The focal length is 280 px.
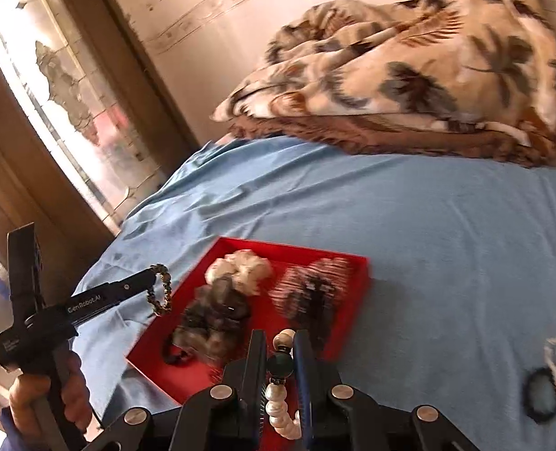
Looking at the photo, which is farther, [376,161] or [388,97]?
[376,161]

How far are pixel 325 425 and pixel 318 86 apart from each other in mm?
607

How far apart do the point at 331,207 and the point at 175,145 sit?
1.022 metres

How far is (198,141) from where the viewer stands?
1310 mm

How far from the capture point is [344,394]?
7.1 centimetres

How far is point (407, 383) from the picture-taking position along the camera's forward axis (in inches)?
8.08

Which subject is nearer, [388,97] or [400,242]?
[400,242]

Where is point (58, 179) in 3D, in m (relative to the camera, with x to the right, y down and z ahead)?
(-0.810, -0.206, 0.787)

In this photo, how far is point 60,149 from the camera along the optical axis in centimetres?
79.2

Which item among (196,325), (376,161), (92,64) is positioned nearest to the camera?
(196,325)

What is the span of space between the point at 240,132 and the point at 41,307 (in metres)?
0.771

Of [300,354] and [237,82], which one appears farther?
[237,82]

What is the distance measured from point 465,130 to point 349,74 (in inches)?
10.06

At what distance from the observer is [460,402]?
0.555 ft

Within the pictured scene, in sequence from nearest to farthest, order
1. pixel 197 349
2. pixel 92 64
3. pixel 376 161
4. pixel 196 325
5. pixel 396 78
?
pixel 197 349
pixel 196 325
pixel 396 78
pixel 376 161
pixel 92 64

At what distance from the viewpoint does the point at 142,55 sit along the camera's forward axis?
3.229 ft

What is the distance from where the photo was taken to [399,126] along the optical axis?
49.5 cm

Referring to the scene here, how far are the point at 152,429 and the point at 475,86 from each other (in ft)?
1.848

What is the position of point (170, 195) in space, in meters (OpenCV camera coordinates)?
(-0.301, -0.090, 0.740)

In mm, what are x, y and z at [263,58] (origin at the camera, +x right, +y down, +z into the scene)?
(-43, -539, 775)

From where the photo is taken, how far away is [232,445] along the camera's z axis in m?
0.057

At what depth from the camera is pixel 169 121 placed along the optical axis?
1176mm

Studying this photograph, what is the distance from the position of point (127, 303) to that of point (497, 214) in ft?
2.009
